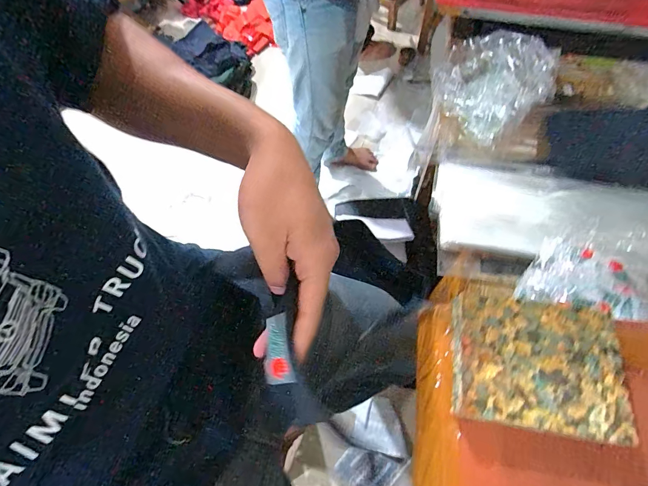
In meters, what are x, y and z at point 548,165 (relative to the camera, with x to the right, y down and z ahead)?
(0.371, -0.128, 0.602)

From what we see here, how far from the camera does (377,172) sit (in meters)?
1.469

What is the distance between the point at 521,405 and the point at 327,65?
0.803 metres

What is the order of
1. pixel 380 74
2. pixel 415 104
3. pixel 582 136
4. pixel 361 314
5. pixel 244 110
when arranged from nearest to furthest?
pixel 244 110, pixel 361 314, pixel 582 136, pixel 415 104, pixel 380 74

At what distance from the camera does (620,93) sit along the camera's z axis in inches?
26.04

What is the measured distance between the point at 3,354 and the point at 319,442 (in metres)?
1.045

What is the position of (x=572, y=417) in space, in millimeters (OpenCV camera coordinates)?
(203, 142, 298)

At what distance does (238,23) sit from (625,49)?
1.740 meters

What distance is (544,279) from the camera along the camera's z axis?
494 mm

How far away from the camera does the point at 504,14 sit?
2.041ft

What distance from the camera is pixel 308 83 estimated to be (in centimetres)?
90.2

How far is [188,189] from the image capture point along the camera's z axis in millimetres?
1495

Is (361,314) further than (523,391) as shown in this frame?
Yes

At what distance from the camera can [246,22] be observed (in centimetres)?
185.9

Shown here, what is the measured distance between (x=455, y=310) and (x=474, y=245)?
200mm

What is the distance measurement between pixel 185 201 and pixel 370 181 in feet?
2.475

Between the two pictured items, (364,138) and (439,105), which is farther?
(364,138)

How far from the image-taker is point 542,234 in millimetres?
500

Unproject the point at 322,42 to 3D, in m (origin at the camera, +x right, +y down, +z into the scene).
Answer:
(-0.004, -0.446, 0.812)

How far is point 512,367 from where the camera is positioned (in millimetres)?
316

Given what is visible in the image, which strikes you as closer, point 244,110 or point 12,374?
point 12,374

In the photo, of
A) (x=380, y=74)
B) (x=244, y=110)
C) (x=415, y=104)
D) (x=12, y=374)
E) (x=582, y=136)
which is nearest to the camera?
(x=12, y=374)

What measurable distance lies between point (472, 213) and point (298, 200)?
1.177 ft
